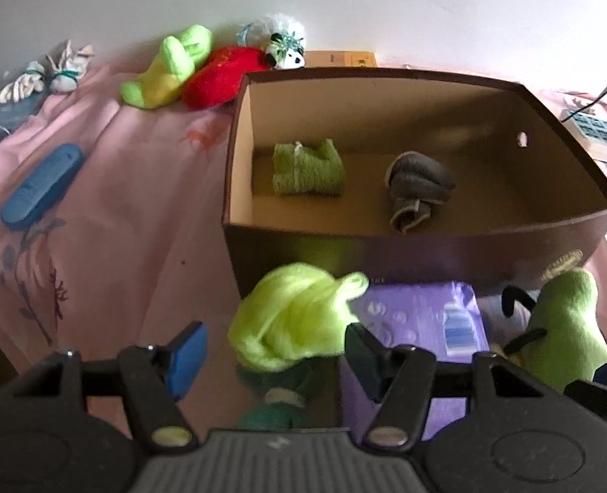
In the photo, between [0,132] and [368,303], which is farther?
[0,132]

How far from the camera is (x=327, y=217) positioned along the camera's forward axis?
357 mm

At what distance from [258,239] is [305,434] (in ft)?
0.51

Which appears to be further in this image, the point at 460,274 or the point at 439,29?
the point at 439,29

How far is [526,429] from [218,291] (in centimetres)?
27.7

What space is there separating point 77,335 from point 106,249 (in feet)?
0.32

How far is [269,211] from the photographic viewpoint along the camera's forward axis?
36.0 cm

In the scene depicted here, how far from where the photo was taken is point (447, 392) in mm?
89

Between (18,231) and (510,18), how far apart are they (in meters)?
0.85

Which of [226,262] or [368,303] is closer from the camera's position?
[368,303]

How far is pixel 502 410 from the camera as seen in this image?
0.212ft

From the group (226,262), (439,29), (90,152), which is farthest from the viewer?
(439,29)

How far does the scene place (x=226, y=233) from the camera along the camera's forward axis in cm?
21.1

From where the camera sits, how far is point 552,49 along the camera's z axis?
0.52 metres

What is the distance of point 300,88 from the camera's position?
34.9 centimetres

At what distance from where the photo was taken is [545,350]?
206mm

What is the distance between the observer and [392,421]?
6.7 cm

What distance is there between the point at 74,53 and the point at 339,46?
1.720 ft

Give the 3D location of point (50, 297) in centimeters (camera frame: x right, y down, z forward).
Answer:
(-27.5, 5.8, 33.1)

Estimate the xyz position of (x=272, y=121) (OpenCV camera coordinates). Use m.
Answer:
(-0.032, -0.133, 0.377)

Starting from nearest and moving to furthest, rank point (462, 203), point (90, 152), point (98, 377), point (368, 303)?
point (98, 377), point (368, 303), point (462, 203), point (90, 152)

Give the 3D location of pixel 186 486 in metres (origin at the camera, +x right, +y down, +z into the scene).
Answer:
(-0.018, 0.038, 0.047)

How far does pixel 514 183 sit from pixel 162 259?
408 mm
